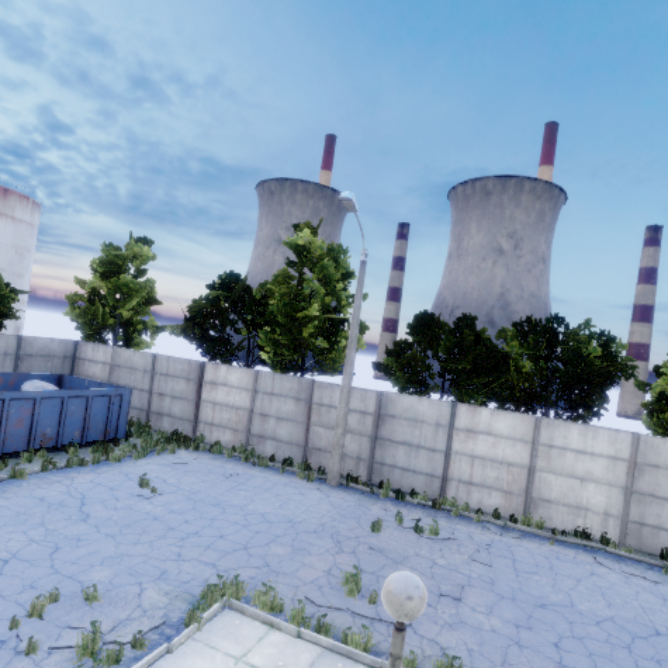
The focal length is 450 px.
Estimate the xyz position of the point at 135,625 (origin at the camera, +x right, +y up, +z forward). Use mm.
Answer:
(-3307, -4896, 7495)

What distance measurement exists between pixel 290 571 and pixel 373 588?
1.87 metres

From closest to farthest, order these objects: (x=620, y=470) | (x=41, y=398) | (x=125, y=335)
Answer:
(x=620, y=470), (x=41, y=398), (x=125, y=335)

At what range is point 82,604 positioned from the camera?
7870mm

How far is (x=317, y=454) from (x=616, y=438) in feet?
35.7

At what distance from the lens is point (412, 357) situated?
63.3 ft

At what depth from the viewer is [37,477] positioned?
13833 millimetres

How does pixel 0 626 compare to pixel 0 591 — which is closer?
pixel 0 626

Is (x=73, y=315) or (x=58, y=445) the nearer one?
(x=58, y=445)

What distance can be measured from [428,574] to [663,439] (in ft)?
29.5

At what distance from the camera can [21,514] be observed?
11.2 meters

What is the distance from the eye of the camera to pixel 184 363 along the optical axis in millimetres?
21475

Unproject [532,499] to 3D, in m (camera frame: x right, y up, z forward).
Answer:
(6.87, -5.77, 15.10)

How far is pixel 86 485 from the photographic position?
13.6 meters

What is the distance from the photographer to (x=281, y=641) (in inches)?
294

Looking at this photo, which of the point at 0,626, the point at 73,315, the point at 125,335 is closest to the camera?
the point at 0,626

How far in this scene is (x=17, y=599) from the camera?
782 cm

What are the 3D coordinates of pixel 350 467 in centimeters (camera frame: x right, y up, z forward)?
(71, -540, 1782)

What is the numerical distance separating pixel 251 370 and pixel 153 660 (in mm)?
13903

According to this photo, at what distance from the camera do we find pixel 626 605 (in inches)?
400

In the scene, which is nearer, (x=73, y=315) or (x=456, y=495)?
(x=456, y=495)

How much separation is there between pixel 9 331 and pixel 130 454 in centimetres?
4329

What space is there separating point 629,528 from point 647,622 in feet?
16.6
